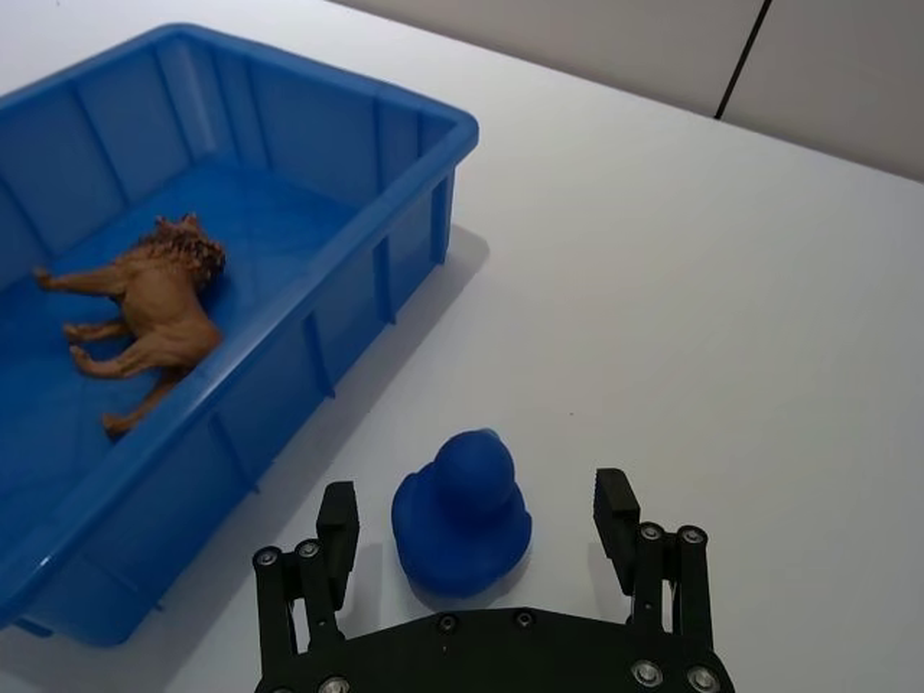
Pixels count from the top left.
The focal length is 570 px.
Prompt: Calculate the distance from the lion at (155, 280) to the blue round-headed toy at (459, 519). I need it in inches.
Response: approx. 6.1 in

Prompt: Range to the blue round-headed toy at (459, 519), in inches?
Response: approx. 6.8 in

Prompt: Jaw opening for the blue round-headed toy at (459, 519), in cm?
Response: approx. 4.2 cm

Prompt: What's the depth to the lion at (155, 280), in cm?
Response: approx. 22.7 cm

